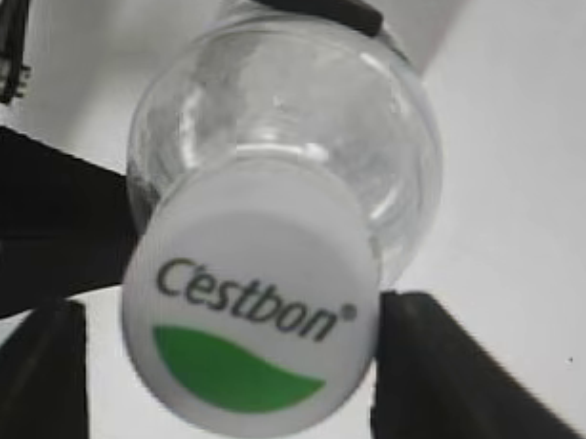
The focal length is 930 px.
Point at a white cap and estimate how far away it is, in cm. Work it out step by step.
Pixel: (251, 289)
Edge pixels: (251, 159), (251, 436)
Size in pixels = 436 − 159 = 277 px
Actual size ≈ 3.6 cm
Depth = focal length × actual size ÷ size in pixels = 930 × 3.6 ÷ 277 = 12.1 cm
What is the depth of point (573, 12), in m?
0.267
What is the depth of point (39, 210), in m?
0.204
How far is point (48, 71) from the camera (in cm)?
29.3
